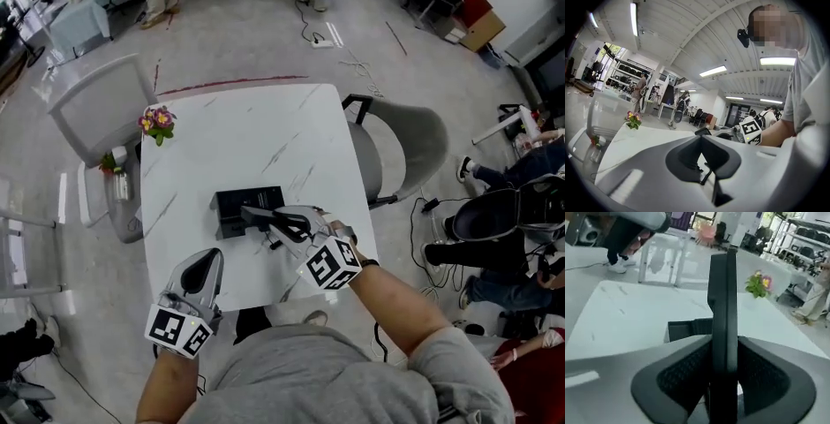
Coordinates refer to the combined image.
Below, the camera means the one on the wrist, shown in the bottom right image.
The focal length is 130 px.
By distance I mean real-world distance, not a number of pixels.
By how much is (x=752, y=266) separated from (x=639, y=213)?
829 mm

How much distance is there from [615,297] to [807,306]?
2.507m

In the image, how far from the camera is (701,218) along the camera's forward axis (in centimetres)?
462.0

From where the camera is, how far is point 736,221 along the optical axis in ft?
14.746

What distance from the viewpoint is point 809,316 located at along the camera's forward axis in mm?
1915

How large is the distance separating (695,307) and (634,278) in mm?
2019

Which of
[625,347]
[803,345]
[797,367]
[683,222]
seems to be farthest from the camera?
[683,222]

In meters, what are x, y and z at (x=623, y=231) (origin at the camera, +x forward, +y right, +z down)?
(0.176, -0.123, -0.124)

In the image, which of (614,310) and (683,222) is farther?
(683,222)

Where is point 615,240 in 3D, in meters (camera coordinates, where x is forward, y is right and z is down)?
(0.186, -0.140, -0.113)

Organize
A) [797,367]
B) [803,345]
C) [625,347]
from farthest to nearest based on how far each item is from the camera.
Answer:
[803,345] → [625,347] → [797,367]

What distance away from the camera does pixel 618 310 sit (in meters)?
0.363

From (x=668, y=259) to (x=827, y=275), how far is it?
3.016 m

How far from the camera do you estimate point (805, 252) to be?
2233mm

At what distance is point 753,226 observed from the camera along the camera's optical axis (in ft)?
15.106

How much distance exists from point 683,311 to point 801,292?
313.6 cm

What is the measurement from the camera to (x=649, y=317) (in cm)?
37.4

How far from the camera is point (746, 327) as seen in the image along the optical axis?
17.07 inches

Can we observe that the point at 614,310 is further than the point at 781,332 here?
No

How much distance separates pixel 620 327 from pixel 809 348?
0.565 m

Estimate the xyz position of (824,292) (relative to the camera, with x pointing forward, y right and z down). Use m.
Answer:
(1.538, 1.948, -0.262)

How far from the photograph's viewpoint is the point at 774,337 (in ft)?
1.357
